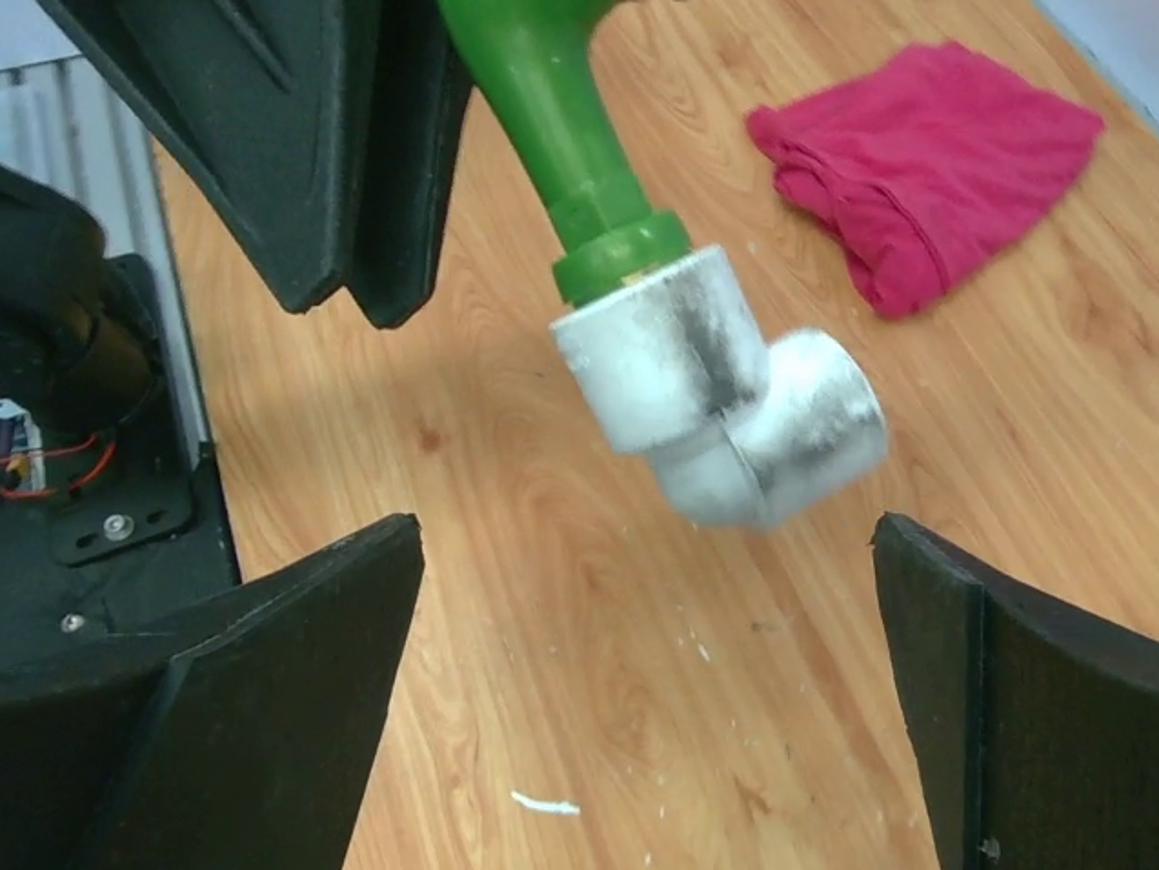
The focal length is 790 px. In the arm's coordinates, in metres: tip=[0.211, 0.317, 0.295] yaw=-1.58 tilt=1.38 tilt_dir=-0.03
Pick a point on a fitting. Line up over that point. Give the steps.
Fitting: pixel (723, 401)
Going straight down, the gripper lands at: (621, 744)
Gap right in the image: about 0.012 m
Gap up in the image: about 0.016 m
Image right, in the arm's axes = (cos(yaw), sin(yaw)) = (cos(-1.58), sin(-1.58)) = (-0.009, -1.000)
Image up, in the arm's axes = (-sin(yaw), cos(yaw)) = (1.000, -0.009)
Move = gap right * image right + gap up * image up = 0.012 * (-0.009, -1.000) + 0.016 * (1.000, -0.009) = (0.016, -0.012) m
Target = tip + move = (0.211, 0.317) + (0.016, -0.012) = (0.227, 0.305) m
Distance to move = sqrt(0.016^2 + (-0.012)^2) = 0.02000 m
Already lined up (within 0.02 m)? 0.02000 >= 0.02, so no
